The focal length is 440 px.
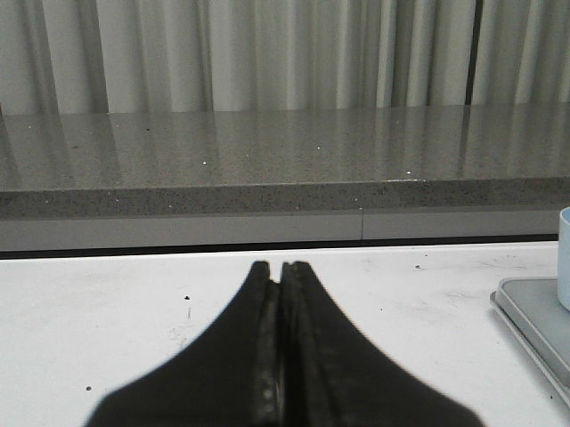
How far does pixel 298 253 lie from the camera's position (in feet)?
1.924

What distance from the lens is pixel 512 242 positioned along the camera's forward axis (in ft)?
1.984

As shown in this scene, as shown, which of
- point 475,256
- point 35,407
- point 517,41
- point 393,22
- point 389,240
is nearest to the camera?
point 35,407

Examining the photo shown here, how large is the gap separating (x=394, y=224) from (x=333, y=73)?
1.654 ft

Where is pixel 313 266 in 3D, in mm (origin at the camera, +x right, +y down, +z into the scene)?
(35, 91, 548)

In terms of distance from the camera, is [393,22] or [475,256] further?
[393,22]

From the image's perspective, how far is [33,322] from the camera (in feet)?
1.484

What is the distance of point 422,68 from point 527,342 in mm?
771

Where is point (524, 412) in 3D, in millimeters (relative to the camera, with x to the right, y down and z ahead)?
(179, 164, 329)

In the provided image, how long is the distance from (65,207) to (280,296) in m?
0.542

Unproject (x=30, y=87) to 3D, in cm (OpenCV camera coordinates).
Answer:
(-59.5, -24.8, 102.8)

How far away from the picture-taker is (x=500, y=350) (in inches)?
15.60

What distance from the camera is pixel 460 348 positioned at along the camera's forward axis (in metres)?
0.400

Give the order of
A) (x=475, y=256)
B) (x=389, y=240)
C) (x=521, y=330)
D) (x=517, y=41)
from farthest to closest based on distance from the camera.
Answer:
1. (x=517, y=41)
2. (x=389, y=240)
3. (x=475, y=256)
4. (x=521, y=330)

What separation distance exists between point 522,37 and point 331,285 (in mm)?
855

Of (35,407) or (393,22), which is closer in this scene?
(35,407)

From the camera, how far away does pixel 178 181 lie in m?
0.581

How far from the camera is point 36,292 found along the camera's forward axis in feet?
1.672

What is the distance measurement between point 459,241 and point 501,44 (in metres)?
0.658

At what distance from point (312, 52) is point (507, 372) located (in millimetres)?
786

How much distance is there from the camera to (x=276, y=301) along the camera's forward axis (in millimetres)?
103

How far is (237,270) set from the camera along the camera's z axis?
54.5 cm

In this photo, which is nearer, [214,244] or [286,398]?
[286,398]
